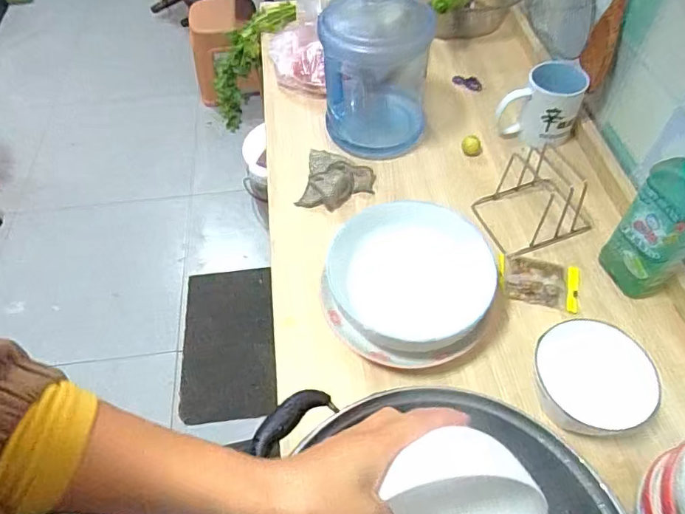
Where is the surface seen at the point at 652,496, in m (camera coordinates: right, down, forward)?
(0.242, 0.186, 0.383)

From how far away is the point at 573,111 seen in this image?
69.8 cm

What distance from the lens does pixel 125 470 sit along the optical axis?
261mm

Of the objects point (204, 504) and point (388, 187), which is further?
point (388, 187)

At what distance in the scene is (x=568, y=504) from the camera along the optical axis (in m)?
0.402

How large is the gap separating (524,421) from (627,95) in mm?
497

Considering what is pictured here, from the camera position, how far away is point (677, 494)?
0.350 meters

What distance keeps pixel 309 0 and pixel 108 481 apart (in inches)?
31.32

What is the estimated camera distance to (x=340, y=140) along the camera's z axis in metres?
0.722

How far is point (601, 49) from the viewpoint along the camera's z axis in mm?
669

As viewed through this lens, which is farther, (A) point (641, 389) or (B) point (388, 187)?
(B) point (388, 187)

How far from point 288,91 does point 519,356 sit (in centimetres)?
56.0

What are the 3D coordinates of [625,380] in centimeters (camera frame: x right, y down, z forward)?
(26.9, 11.8, 46.9)

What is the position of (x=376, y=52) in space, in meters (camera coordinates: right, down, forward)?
(0.042, -0.254, 0.612)

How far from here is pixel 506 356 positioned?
555 mm

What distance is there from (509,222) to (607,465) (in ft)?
1.090

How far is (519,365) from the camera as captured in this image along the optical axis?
551 millimetres

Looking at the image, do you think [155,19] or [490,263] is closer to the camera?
[490,263]

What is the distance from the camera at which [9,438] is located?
236 mm

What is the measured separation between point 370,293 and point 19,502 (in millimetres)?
427

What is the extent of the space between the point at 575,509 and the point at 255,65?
0.877 metres

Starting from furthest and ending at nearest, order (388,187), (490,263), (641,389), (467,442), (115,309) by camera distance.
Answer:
(115,309) → (388,187) → (490,263) → (641,389) → (467,442)

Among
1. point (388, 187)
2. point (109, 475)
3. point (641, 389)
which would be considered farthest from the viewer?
point (388, 187)
